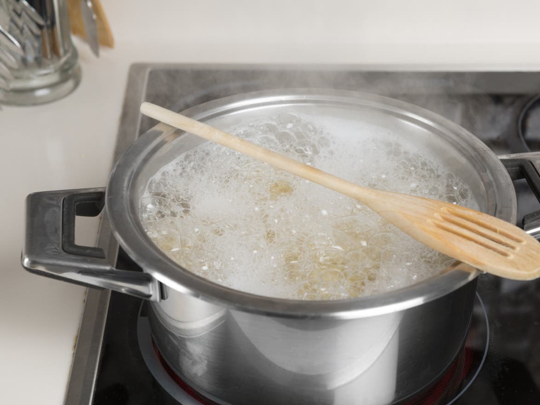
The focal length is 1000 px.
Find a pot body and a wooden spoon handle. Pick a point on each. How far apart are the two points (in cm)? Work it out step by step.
Pot body: pixel (312, 357), depth ≈ 58.7 cm
Wooden spoon handle: pixel (255, 151), depth ≈ 67.0 cm
Difference across the image ≈ 13.2 cm
Depth difference = 67.0 − 58.7 = 8.3 cm
Straight-line distance = √(difference across the image² + depth difference²) = √(13.2² + 8.3²) = 15.6 cm
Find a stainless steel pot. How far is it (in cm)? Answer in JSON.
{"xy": [283, 329], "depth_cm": 57.0}
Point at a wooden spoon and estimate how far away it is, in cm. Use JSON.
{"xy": [404, 209], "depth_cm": 63.1}
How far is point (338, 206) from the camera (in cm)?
70.4
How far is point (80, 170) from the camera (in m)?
0.83
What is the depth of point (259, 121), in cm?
74.5
